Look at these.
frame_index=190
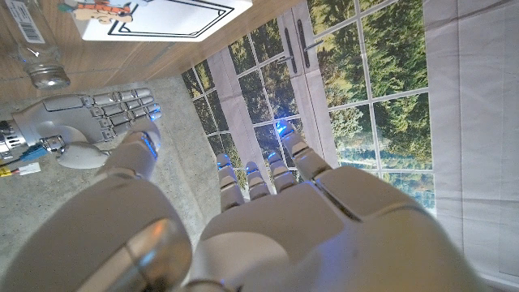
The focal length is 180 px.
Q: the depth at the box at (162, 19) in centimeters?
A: 19.4
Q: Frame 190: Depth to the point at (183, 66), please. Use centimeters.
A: 81.8
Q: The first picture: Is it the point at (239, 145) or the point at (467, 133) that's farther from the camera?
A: point at (239, 145)
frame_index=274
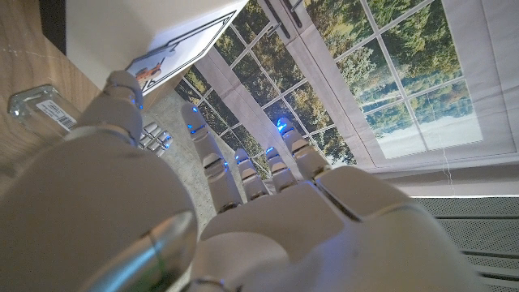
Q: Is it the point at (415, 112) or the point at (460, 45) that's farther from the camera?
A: point at (415, 112)
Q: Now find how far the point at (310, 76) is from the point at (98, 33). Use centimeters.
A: 58.4
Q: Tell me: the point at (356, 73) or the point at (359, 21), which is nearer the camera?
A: point at (359, 21)
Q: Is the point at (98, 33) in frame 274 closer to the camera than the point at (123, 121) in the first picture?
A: Yes.
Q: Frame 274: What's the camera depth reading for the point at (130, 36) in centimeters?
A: 12.5
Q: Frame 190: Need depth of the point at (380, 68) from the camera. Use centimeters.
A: 46.2
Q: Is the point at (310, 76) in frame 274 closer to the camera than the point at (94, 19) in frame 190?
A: No.
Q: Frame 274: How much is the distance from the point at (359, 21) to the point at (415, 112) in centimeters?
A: 29.8
